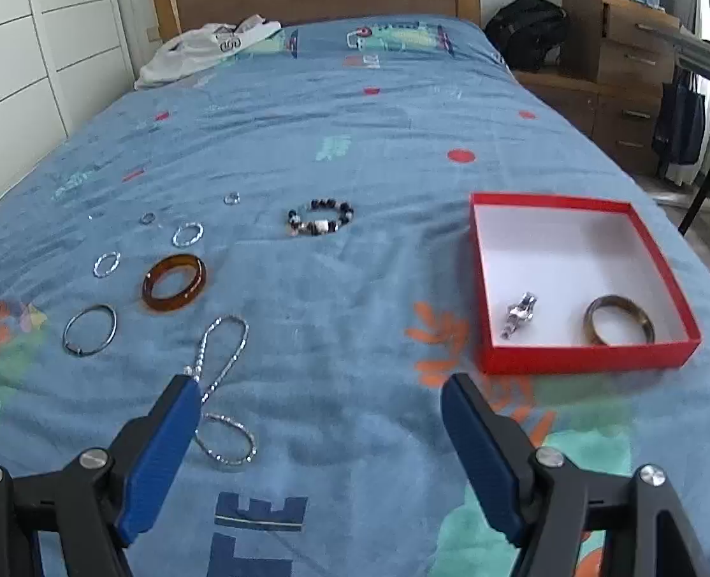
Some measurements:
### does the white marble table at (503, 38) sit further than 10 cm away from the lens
I'd need a view that shows the white marble table, and this one doesn't.

### Give the pixel coordinates of the bed.
(390, 124)

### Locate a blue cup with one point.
This image doesn't seem to have a blue cup in it.

### Find the red box and give the pixel.
(574, 349)

